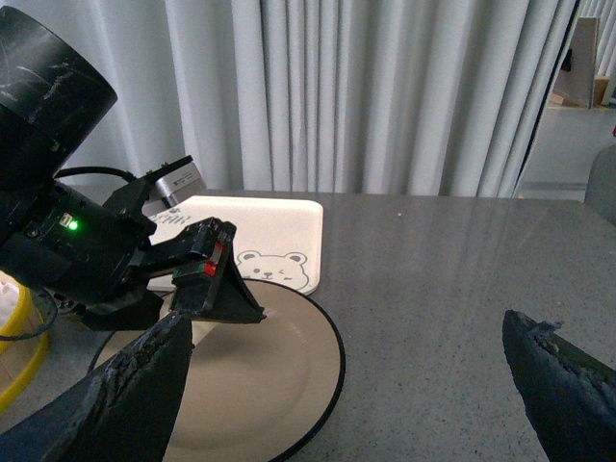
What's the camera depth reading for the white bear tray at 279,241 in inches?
23.3 inches from the camera.
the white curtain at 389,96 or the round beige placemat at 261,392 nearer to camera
The round beige placemat is closest.
